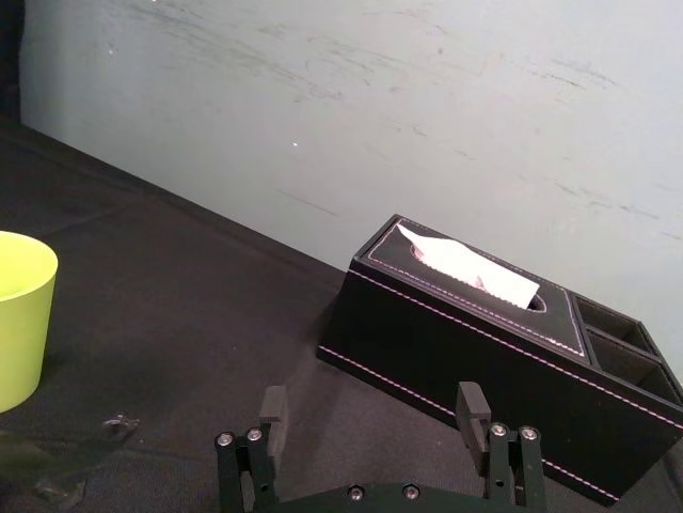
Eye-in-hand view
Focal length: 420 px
the point at (294,167) distance to camera: 730 mm.
the point at (157,160) distance to camera: 821 mm.
the point at (324,370) distance to camera: 330 mm.
the point at (50,114) distance to camera: 867 mm.
the point at (269,227) distance to camera: 789 mm.
